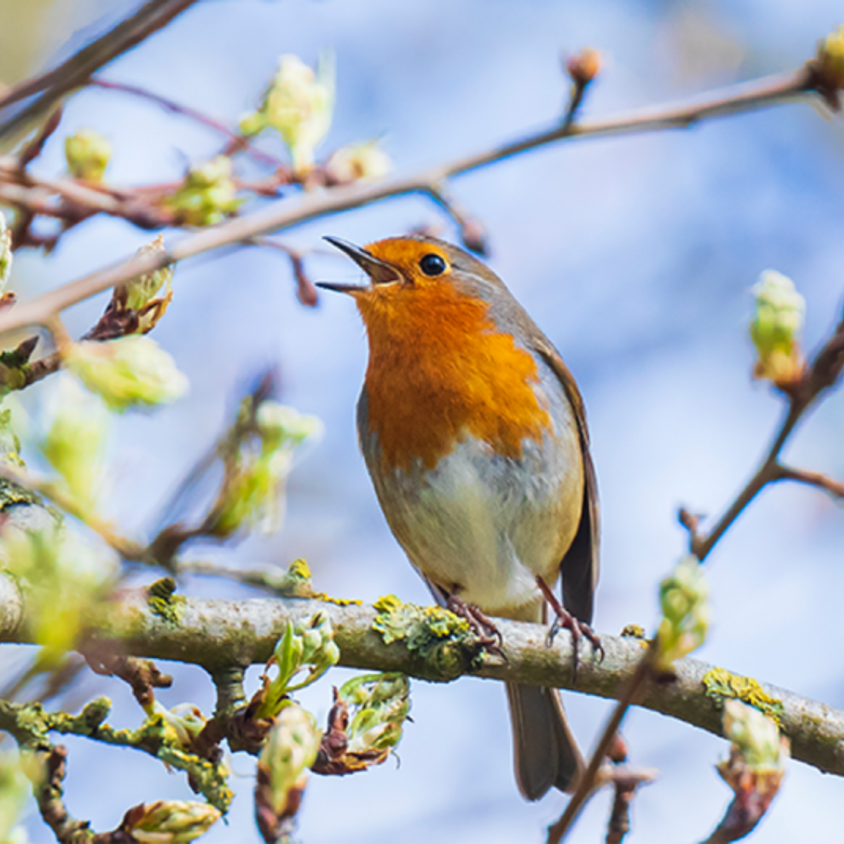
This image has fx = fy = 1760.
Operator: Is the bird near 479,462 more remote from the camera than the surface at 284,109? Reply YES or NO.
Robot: YES
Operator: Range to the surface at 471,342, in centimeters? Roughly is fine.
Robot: 40 centimeters
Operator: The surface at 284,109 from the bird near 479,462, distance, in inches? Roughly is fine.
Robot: 7 inches
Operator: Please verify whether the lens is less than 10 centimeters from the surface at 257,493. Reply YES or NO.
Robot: NO
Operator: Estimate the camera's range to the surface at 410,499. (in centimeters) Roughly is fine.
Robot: 39 centimeters
